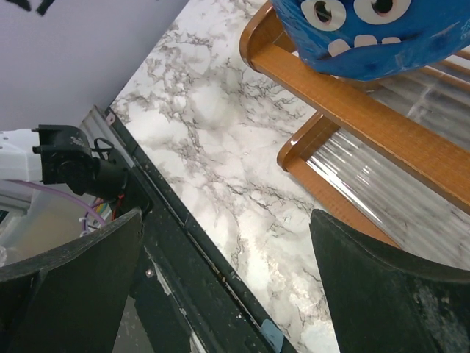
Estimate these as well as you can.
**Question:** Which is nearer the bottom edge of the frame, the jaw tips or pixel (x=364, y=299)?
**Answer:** Pixel (x=364, y=299).

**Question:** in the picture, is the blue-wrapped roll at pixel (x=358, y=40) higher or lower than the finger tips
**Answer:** Higher.

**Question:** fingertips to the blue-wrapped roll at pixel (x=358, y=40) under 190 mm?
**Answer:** Yes.

